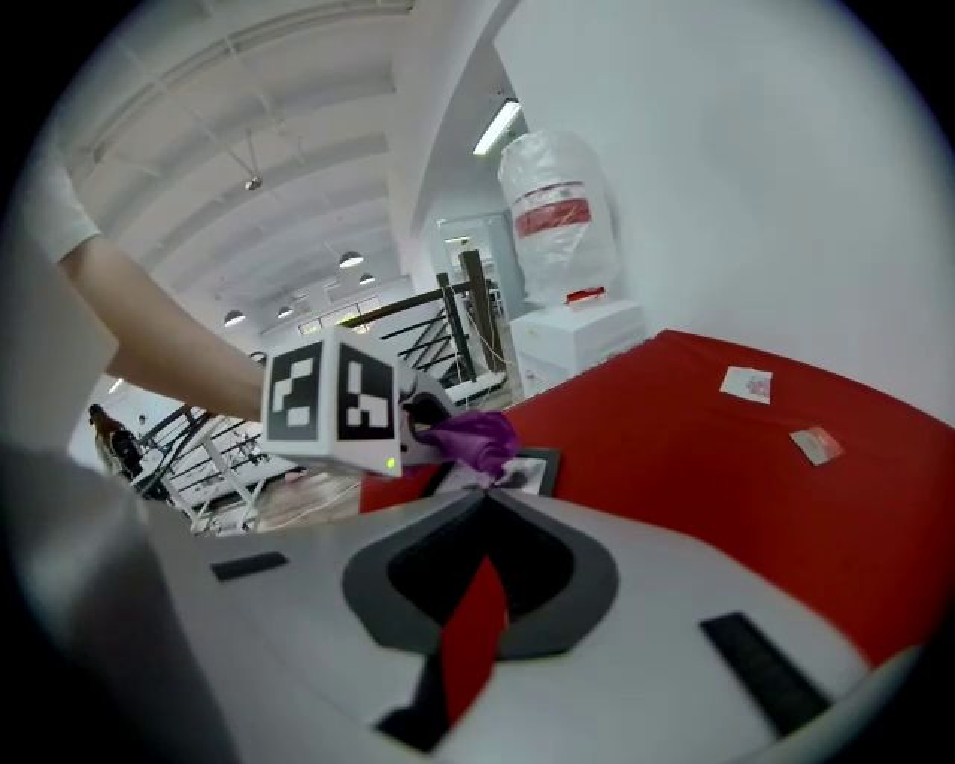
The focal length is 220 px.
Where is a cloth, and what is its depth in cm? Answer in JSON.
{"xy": [482, 439], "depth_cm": 21.5}
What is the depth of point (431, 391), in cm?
22.6
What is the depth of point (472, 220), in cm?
364.4
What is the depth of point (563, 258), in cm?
47.8
